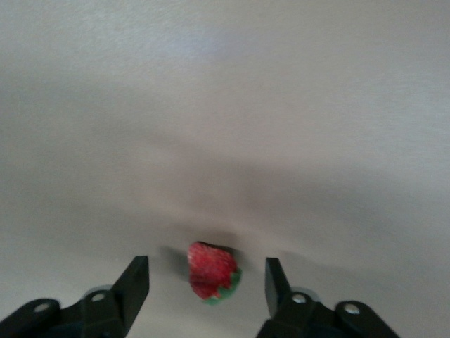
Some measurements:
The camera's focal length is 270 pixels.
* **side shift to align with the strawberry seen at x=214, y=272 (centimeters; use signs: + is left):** -0.4
